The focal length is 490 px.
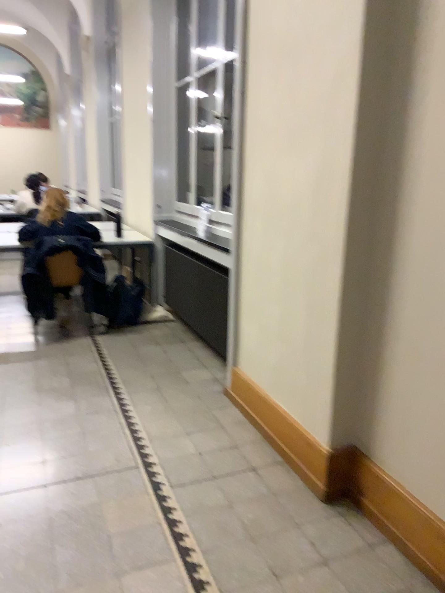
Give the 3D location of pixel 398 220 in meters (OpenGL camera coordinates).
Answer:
(0.62, 0.25, -1.73)

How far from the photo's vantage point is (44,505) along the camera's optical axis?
1.98 m

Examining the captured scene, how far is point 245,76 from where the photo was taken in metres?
2.51

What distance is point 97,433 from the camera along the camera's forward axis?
2.53 m

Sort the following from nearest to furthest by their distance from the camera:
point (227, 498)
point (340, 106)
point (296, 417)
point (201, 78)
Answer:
point (340, 106), point (227, 498), point (296, 417), point (201, 78)

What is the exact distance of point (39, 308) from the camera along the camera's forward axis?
387 cm

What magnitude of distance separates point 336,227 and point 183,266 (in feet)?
6.52

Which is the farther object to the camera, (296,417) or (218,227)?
(218,227)

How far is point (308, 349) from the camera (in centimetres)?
212

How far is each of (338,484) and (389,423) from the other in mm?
422

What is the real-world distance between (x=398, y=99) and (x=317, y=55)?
400 millimetres

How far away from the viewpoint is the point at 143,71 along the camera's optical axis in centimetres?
448

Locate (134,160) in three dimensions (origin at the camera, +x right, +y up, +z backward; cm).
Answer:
(-85, 127, -479)

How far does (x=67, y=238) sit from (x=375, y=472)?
2.93 m

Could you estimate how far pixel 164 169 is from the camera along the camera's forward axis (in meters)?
4.37

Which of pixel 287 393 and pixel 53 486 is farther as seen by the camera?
pixel 287 393

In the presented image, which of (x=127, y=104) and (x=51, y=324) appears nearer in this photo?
(x=51, y=324)

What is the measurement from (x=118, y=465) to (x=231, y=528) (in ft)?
2.10

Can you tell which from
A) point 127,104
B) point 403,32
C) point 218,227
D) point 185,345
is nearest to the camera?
point 403,32

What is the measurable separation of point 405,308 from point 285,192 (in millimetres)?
791

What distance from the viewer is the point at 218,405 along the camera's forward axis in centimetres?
287

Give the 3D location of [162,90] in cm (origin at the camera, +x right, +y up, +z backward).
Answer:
(-53, 179, -439)

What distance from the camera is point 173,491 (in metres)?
2.09
